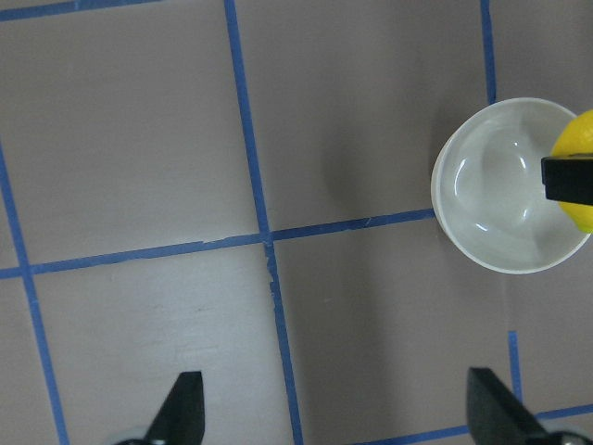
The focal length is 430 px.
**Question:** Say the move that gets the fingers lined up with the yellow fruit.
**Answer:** 7.3 inches right and 4.0 inches up, roughly.

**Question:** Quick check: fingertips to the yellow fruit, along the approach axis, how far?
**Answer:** Looks like 6.3 inches.

